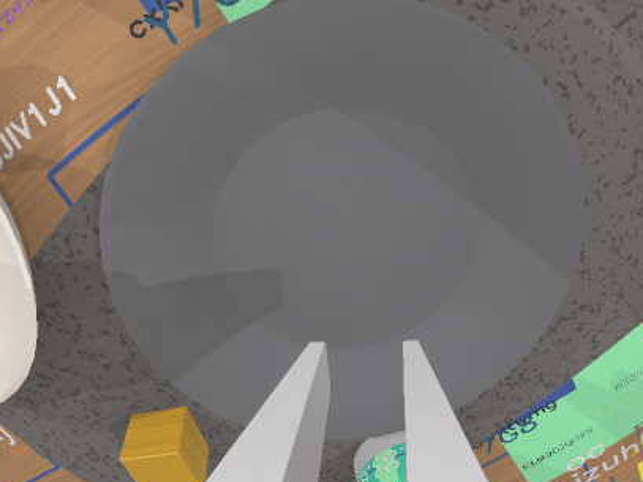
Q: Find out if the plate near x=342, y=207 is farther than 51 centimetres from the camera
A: no
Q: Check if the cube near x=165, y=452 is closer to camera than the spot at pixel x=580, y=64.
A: no
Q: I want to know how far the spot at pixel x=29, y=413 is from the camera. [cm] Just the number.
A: 25.1
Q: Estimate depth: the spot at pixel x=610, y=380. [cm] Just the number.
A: 27.0
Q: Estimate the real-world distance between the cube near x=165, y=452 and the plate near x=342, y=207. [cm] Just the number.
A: 14.4
